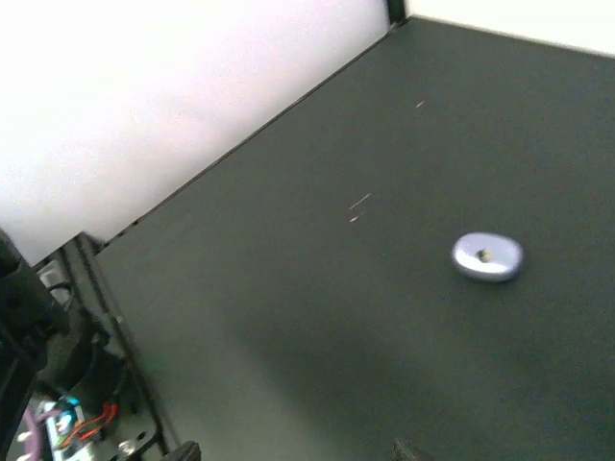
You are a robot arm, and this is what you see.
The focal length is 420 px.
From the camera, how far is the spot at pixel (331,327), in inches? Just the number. 17.4
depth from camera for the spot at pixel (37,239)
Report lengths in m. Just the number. 0.645
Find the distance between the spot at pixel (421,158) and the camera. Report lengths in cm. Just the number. 55.6
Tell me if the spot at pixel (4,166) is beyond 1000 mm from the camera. No
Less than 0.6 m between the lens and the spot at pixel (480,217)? Yes
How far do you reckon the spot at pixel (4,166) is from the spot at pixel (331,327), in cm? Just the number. 51.0
